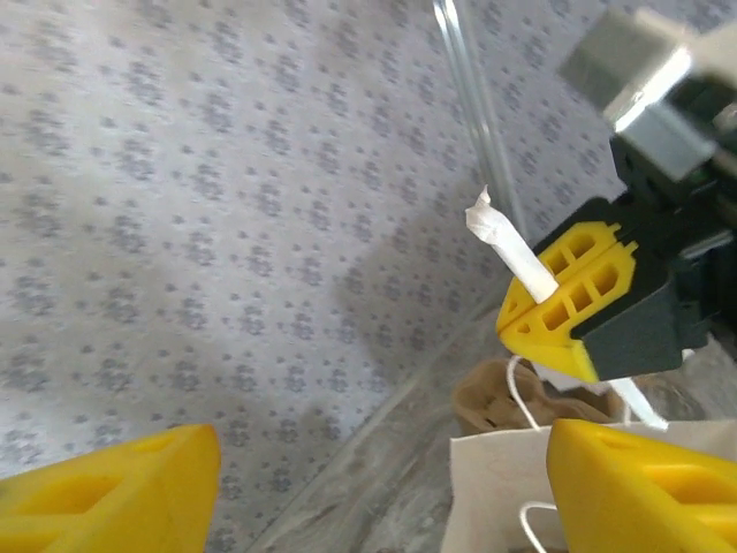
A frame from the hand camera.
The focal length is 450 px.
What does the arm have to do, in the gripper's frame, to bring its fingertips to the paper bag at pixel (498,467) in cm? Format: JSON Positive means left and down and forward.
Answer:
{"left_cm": -11.0, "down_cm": 26.4, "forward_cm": 23.1}
